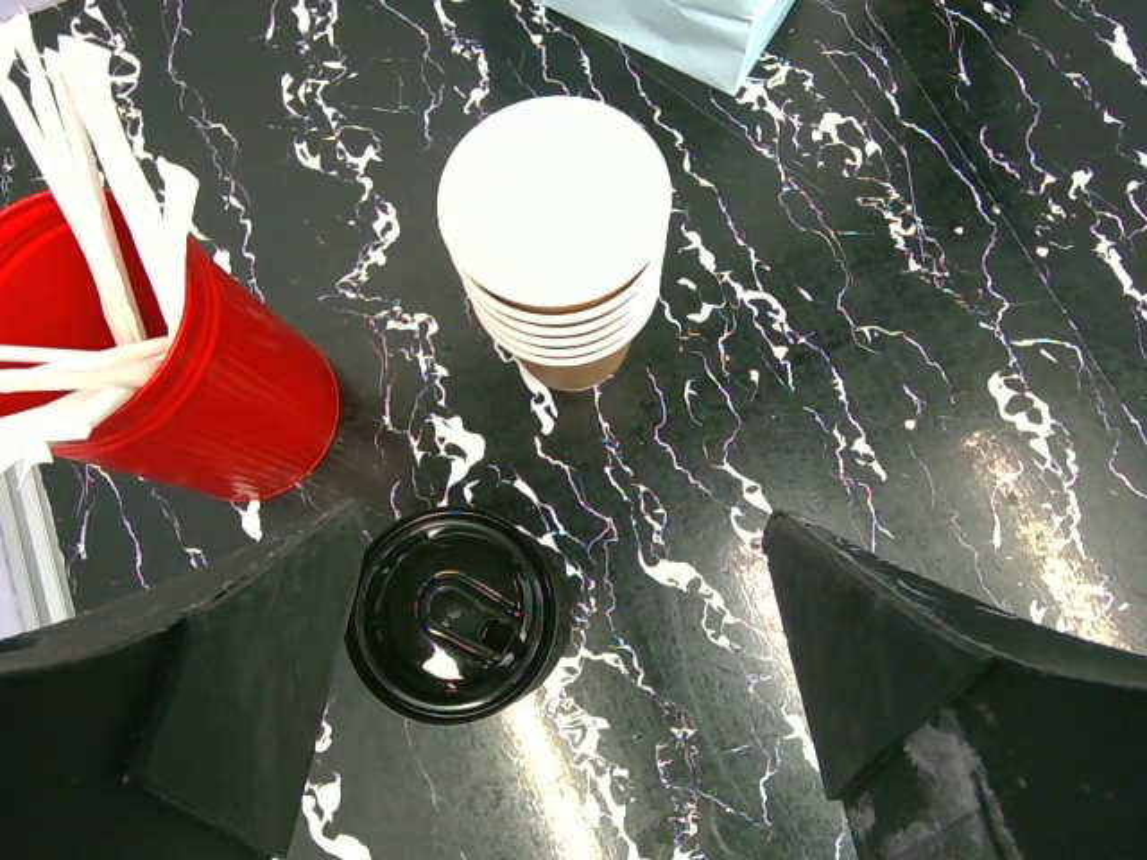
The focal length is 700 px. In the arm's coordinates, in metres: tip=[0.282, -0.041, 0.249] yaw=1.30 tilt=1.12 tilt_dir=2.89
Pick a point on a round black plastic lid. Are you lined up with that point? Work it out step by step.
Round black plastic lid: at (459, 617)
Spot straight below the gripper: (595, 584)
Offset right in the image ~ -0.058 m
Offset up in the image ~ -0.018 m
Image right, in the arm's axes = (cos(yaw), sin(yaw)) = (cos(1.30), sin(1.30)) = (0.267, 0.964)
Image up, in the arm's axes = (-sin(yaw), cos(yaw)) = (-0.964, 0.267)
Move = offset right * image right + offset up * image up = -0.058 * (0.267, 0.964) + (-0.018) * (-0.964, 0.267) = (0.002, -0.061) m
Target = tip + move = (0.282, -0.041) + (0.002, -0.061) = (0.284, -0.102) m
Distance to move = sqrt(0.002**2 + (-0.061)**2) = 0.061 m
Lined up (within 0.02 m)? 0.061 >= 0.02, so no
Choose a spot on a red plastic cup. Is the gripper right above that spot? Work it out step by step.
Red plastic cup: at (233, 421)
Spot straight below the gripper: (595, 584)
Offset right in the image ~ -0.158 m
Offset up in the image ~ 0.065 m
Image right, in the arm's axes = (cos(yaw), sin(yaw)) = (cos(1.30), sin(1.30)) = (0.267, 0.964)
Image up, in the arm's axes = (-sin(yaw), cos(yaw)) = (-0.964, 0.267)
Move = offset right * image right + offset up * image up = -0.158 * (0.267, 0.964) + 0.065 * (-0.964, 0.267) = (-0.105, -0.135) m
Target = tip + move = (0.282, -0.041) + (-0.105, -0.135) = (0.177, -0.176) m
Distance to move = sqrt((-0.105)**2 + (-0.135)**2) = 0.171 m
Lined up (within 0.02 m)? 0.171 >= 0.02, so no
